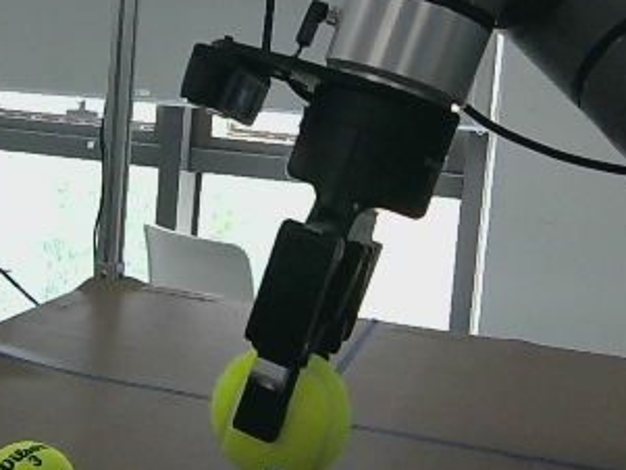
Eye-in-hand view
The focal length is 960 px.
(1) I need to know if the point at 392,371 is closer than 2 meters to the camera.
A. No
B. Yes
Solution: B
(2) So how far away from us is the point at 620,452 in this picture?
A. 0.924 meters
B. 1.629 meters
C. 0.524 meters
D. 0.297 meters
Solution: A
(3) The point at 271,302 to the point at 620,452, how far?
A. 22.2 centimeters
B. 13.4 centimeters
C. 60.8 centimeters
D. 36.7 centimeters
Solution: C
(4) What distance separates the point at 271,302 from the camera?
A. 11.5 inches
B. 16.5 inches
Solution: B
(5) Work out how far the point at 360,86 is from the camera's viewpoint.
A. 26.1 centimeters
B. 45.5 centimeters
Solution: B
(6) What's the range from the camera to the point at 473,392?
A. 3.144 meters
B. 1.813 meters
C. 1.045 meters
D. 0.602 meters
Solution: C
